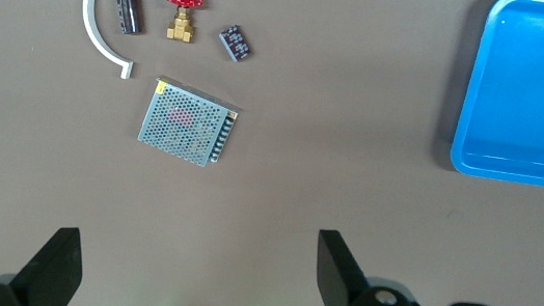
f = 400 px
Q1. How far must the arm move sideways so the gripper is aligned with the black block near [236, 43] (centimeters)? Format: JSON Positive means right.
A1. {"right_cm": 2.6}

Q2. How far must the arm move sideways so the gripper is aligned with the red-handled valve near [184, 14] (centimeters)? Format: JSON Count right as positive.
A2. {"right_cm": -4.7}

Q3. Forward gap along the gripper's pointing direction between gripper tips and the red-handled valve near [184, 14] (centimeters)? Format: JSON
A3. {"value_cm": 42.2}

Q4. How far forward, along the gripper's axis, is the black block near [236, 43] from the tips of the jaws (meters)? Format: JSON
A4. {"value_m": 0.419}

